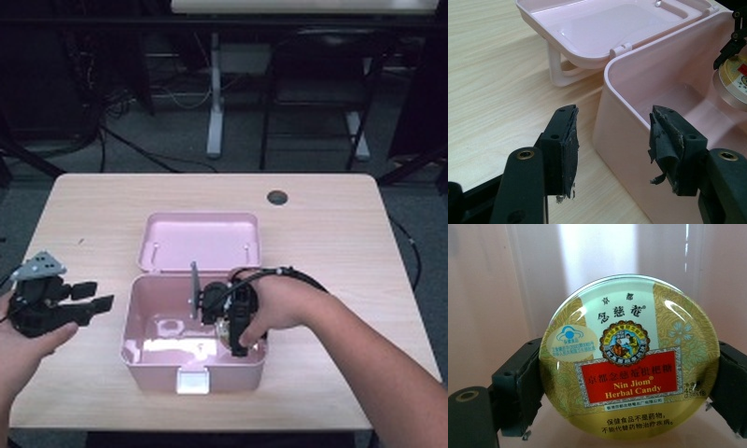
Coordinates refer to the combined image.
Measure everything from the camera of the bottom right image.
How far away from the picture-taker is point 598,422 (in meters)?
0.077

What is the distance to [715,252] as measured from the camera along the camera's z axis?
149 mm

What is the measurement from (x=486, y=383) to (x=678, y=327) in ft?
0.600

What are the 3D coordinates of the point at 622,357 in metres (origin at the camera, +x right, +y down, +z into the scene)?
(0.008, 0.007, 0.069)

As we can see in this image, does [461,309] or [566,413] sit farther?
[461,309]

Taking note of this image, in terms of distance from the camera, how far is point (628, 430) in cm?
7.8

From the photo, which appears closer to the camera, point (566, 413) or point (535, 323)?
point (566, 413)

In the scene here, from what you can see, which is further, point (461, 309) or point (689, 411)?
point (461, 309)

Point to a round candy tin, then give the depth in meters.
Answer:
(628,357), 0.069 meters

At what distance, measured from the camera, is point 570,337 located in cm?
6.7

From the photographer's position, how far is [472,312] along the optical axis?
6.52 inches

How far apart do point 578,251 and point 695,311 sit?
111 mm

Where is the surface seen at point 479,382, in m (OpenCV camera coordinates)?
(-0.107, 0.042, 0.187)

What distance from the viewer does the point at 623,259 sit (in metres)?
0.153

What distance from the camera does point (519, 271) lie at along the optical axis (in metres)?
0.155

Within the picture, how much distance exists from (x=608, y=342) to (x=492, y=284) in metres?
0.131

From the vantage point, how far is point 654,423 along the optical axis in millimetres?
77

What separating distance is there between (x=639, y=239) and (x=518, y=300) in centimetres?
10.3
